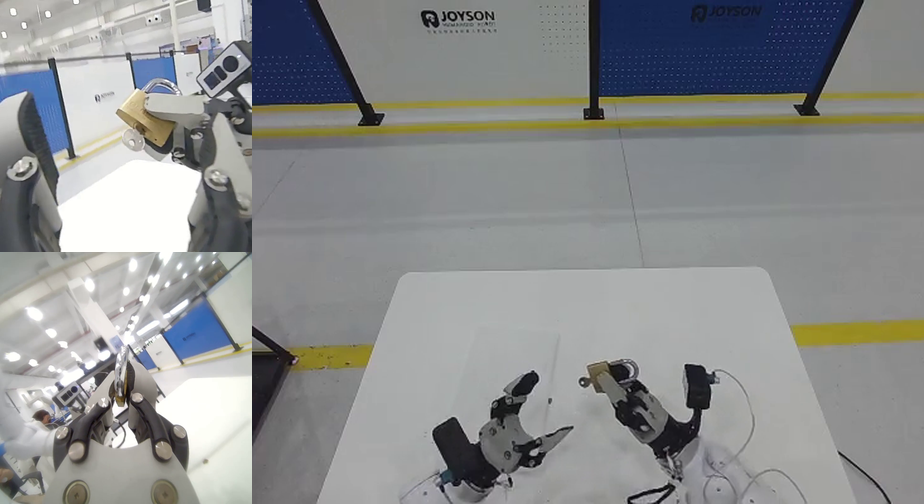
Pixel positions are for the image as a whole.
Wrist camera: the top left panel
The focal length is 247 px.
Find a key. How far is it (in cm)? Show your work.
Pixel: (132, 139)
Opposite edges: (124, 131), (142, 149)
Span in pixels = √((142 - 124)² + (149 - 131)²) = 25 px
True span ≈ 2.1 cm
Distance from the camera = focal length · true span / span in pixels = 247 · 2.1 / 25 = 20.7 cm
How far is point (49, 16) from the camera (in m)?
6.658
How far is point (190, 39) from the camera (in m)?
6.186
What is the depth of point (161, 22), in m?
6.307
